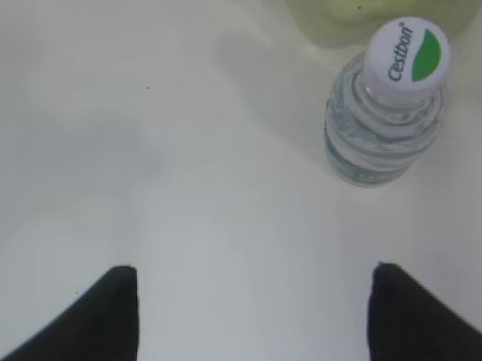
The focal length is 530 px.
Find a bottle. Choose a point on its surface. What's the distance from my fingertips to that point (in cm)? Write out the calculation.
Where the fingertips would meet: at (252, 302), depth: about 12.0 cm
Bottle: at (387, 106), depth: about 21.9 cm
Ahead = object depth - fingertip depth = 21.9 - 12.0 = 9.9 cm
Right of the fingertips: about 5.8 cm
Down from the fingertips: about -5.5 cm
Straight-line distance = sqrt(ahead^2 + right^2 + down^2) = sqrt(9.9^2 + 5.8^2 + (-5.5)^2) = 12.7 cm
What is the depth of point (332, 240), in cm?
36.9
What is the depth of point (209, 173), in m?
0.391
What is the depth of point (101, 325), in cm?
9.3
